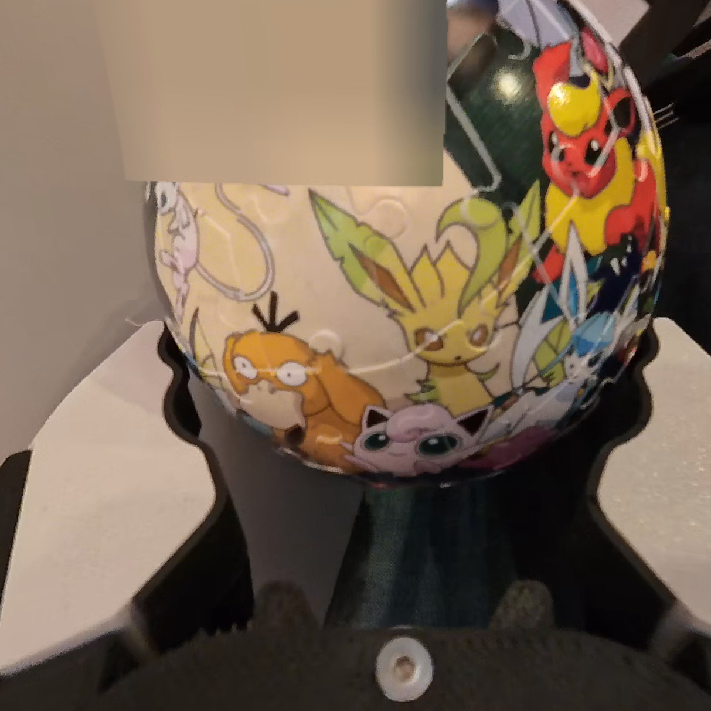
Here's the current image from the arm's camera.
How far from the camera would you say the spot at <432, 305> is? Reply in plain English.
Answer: It's about 74mm away.
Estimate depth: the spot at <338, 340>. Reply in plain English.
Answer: It's 78mm away.
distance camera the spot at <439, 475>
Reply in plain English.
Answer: Roughly 97mm.
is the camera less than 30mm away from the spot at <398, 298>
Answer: Nope.
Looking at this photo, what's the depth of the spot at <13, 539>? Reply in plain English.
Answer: 73mm, roughly.
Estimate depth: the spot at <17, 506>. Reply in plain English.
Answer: The spot at <17, 506> sits about 77mm away.
